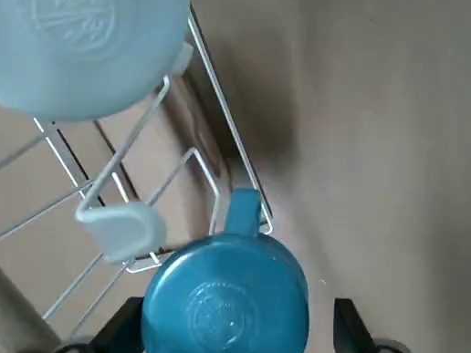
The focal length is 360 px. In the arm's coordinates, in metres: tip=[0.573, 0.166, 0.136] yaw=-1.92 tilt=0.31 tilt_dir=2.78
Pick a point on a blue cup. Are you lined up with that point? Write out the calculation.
Blue cup: at (225, 323)
Spot straight below the gripper: (243, 306)
Offset right in the picture: about -0.003 m
Offset up in the picture: about 0.018 m, ignoring height (the point only appears below the landing spot because of the viewpoint)
Picture right, in the arm's axes = (cos(yaw), sin(yaw)) = (cos(-1.92), sin(-1.92)) = (-0.342, -0.940)
Picture up, in the arm's axes = (-sin(yaw), cos(yaw)) = (0.940, -0.342)
Move = offset right * picture right + offset up * picture up = -0.003 * (-0.342, -0.940) + 0.018 * (0.940, -0.342) = (0.018, -0.003) m
Target = tip + move = (0.573, 0.166) + (0.018, -0.003) = (0.591, 0.163) m
Distance to move = sqrt(0.018^2 + (-0.003)^2) = 0.018 m
Lined up (within 0.02 m)? 0.018 < 0.02, so yes
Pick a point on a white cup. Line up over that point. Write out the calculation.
White cup: at (77, 35)
Spot straight below the gripper: (243, 306)
Offset right in the picture: about -0.037 m
Offset up in the picture: about 0.110 m
Picture right, in the arm's axes = (cos(yaw), sin(yaw)) = (cos(-1.92), sin(-1.92)) = (-0.342, -0.940)
Picture up, in the arm's axes = (-sin(yaw), cos(yaw)) = (0.940, -0.342)
Move = offset right * picture right + offset up * picture up = -0.037 * (-0.342, -0.940) + 0.110 * (0.940, -0.342) = (0.116, -0.003) m
Target = tip + move = (0.573, 0.166) + (0.116, -0.003) = (0.689, 0.163) m
Distance to move = sqrt(0.116^2 + (-0.003)^2) = 0.116 m
Lined up before moving (within 0.02 m)? 0.116 >= 0.02, so no
